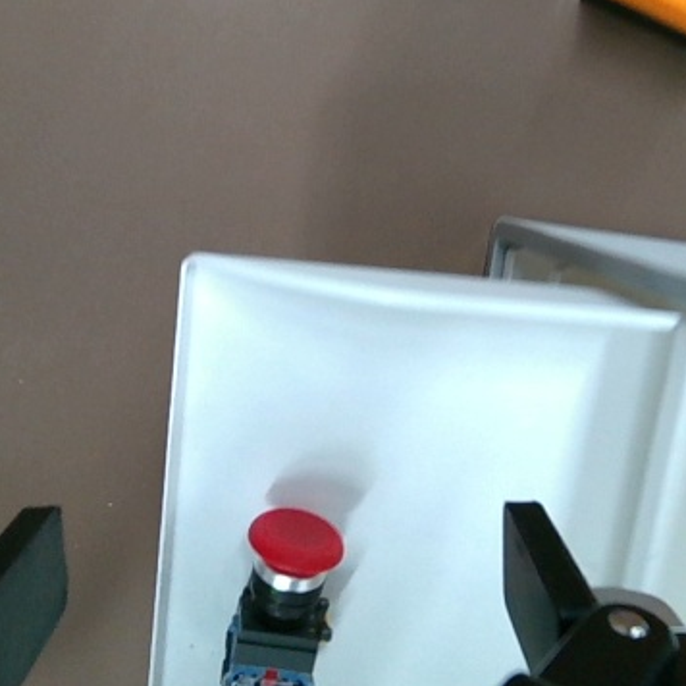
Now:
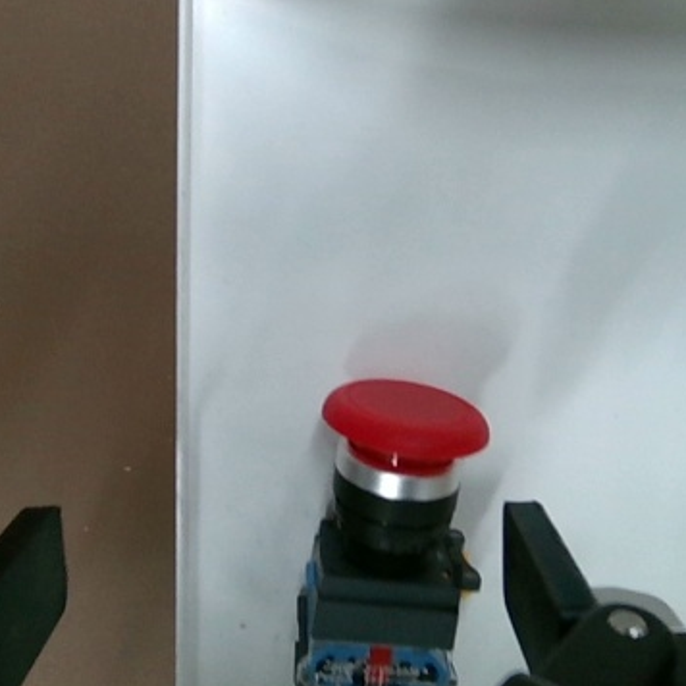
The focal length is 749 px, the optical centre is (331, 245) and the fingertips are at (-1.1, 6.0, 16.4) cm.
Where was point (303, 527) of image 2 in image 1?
[232, 589]
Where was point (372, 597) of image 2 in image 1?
[268, 642]
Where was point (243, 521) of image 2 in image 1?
[197, 584]
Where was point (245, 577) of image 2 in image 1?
[195, 617]
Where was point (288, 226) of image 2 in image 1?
[237, 417]
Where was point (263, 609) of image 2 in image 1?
[205, 637]
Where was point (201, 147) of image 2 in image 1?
[188, 369]
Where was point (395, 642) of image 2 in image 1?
[280, 667]
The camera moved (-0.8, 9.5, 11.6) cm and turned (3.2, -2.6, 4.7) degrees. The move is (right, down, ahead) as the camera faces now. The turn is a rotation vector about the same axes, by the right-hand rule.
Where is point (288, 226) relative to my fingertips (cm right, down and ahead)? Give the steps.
Match in image 1: (237, 417)
Lens distortion: small
With the camera's turn undone = (237, 417) rotated by (-3.2, 2.6, -4.7) degrees = (286, 467)
Disparity in y = 467 - 226 = 241 px
Pixels from centre = 467 - 245 = 222 px
Depth = (focal length · move down - pixels from centre · move ahead) / disparity = (749 · 9.5 - 222 · 11.6) / 241 = (7115.5 - 2575.2) / 241 = 4540.3 / 241 = 18.8 cm
Right of the camera = (x - centre x) · depth / focal length = (288 - 331) · 18.8 / 749 = -1.1 cm
Down from the camera = (y - centre y) · depth / focal length = (226 - 245) · 18.8 / 749 = -0.5 cm
Offset = (right, down, depth) - fingertips = (-1.1, -0.5, 18.8) - (-1.1, 6.0, 16.4) = (0.0, -6.5, 2.4) cm
Between the fingers? no
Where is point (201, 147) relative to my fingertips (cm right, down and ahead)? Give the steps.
Match in image 1: (188, 369)
Lens distortion: small
With the camera's turn undone = (188, 369) rotated by (-3.2, 2.6, -4.7) degrees = (234, 421)
Disparity in y = 421 - 147 = 274 px
Pixels from centre = 421 - 245 = 176 px
Depth = (focal length · move down - pixels from centre · move ahead) / disparity = (749 · 9.5 - 176 · 11.6) / 274 = (7115.5 - 2041.6) / 274 = 5073.9 / 274 = 18.5 cm
Right of the camera = (x - centre x) · depth / focal length = (201 - 331) · 18.5 / 749 = -3.2 cm
Down from the camera = (y - centre y) · depth / focal length = (147 - 245) · 18.5 / 749 = -2.4 cm
Offset = (right, down, depth) - fingertips = (-3.2, -2.4, 18.5) - (-1.1, 6.0, 16.4) = (-2.1, -8.4, 2.1) cm
Between the fingers? no
